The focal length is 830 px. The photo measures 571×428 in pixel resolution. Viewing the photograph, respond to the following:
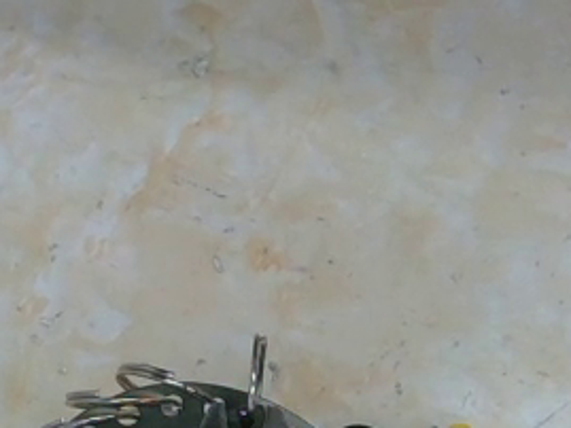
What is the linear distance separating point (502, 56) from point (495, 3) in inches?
1.04

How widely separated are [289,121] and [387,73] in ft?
0.13

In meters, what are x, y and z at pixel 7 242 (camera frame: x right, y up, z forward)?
(-0.096, -0.010, 0.284)

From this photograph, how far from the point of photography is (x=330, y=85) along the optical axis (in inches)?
12.18

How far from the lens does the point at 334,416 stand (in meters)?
0.24

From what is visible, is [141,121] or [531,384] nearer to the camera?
[531,384]

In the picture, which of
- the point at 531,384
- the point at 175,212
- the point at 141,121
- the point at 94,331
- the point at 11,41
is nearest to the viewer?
the point at 531,384

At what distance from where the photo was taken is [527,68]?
1.002 feet

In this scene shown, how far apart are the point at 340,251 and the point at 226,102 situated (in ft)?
0.25

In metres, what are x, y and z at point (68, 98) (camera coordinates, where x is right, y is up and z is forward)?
(-0.082, 0.043, 0.318)

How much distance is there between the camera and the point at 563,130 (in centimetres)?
29.0

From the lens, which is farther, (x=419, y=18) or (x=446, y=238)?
(x=419, y=18)

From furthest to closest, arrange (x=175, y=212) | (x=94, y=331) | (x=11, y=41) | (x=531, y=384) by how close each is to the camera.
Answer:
(x=11, y=41)
(x=175, y=212)
(x=94, y=331)
(x=531, y=384)

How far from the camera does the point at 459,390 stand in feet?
0.79

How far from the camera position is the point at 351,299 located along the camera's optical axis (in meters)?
0.26

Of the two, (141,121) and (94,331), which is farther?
(141,121)

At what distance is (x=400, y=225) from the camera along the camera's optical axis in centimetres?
27.4

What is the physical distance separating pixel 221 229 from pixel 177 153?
0.122 feet

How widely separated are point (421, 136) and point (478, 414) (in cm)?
10.2

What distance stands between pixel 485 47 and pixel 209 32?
0.339 feet

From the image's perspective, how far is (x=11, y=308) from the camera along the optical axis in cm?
26.9

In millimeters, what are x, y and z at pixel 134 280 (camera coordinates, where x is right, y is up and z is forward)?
(-50, -22, 271)

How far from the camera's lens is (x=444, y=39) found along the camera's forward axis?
0.32 meters
